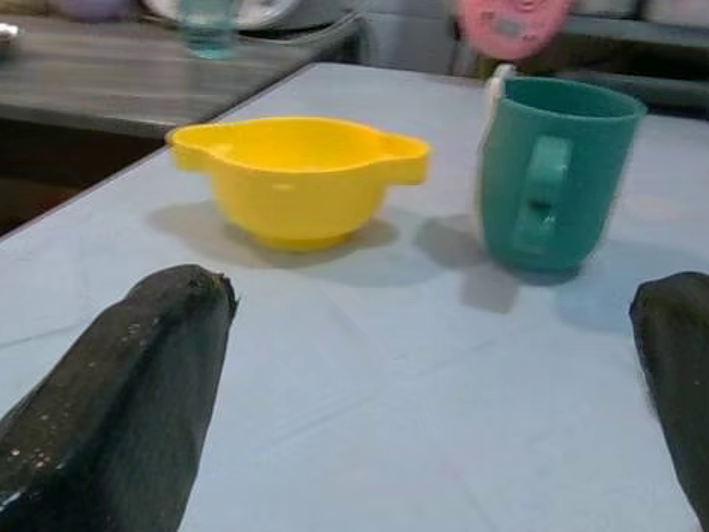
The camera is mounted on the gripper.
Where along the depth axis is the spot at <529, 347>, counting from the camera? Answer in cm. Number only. 28.7
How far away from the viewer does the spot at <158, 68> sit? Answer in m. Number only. 0.740
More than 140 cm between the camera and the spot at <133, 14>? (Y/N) N
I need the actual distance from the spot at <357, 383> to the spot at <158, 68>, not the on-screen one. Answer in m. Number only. 0.609
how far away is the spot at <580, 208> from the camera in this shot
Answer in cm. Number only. 30.7
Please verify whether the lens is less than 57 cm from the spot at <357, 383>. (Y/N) Y
